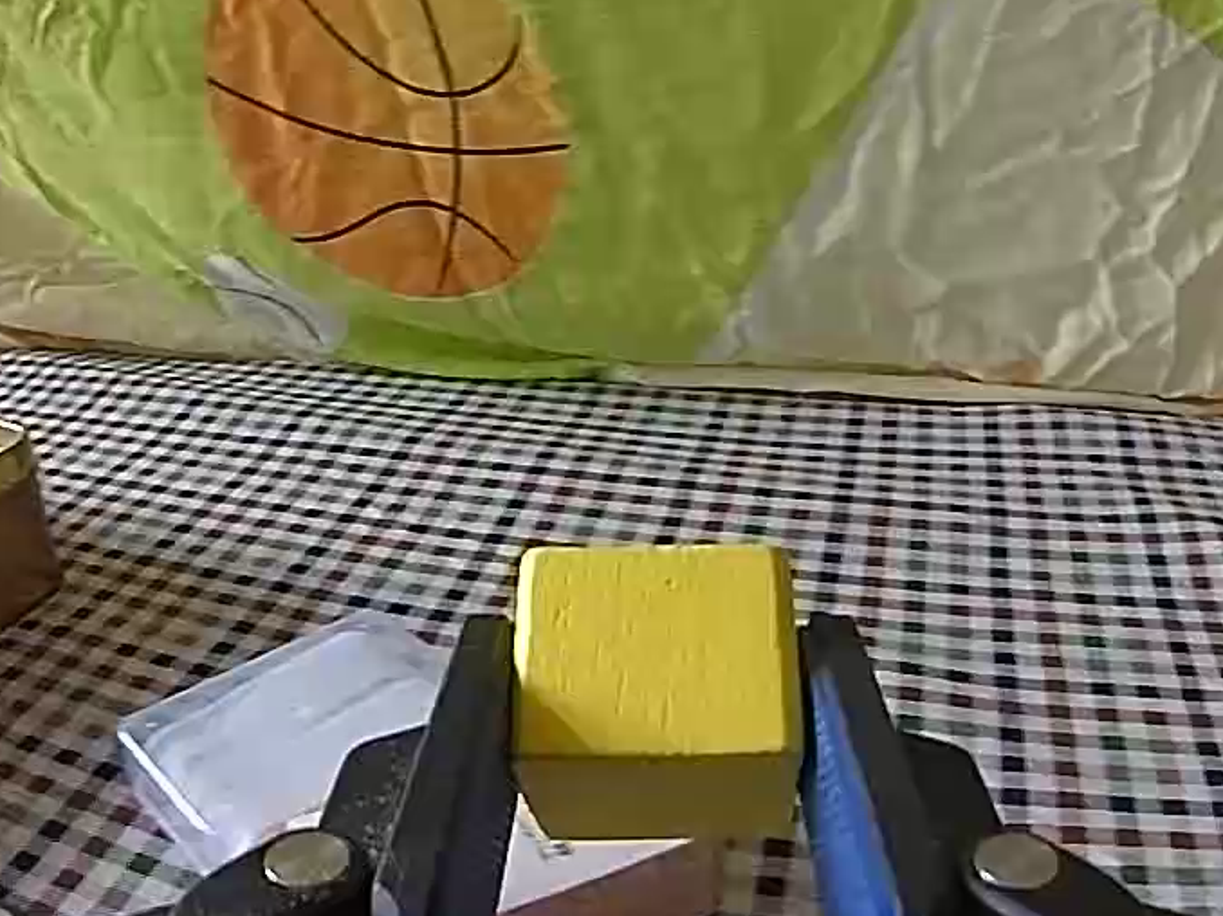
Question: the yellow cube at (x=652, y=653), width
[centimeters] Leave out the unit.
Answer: 2.7

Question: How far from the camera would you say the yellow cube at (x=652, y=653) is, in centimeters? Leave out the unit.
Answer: 10.7

